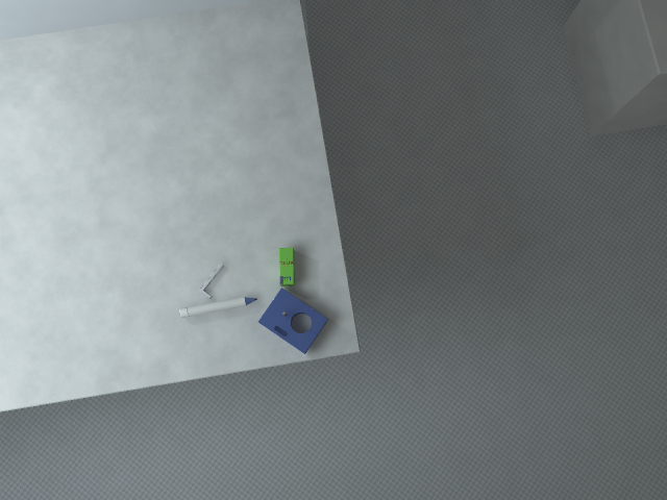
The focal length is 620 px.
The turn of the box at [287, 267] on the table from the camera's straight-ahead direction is 1°.
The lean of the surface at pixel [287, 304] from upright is 90°.
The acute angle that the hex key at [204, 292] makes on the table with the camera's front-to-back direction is 39°.
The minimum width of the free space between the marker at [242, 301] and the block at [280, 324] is 3 cm.
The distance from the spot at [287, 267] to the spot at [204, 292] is 16 cm.
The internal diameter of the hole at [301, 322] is 4 cm.
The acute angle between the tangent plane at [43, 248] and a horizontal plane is 0°.
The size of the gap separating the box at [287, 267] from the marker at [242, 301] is 5 cm.
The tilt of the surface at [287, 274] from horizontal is 0°.
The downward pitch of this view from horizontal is 79°.
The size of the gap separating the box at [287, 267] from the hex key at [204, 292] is 11 cm.
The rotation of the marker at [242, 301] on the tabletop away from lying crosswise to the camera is 10°.
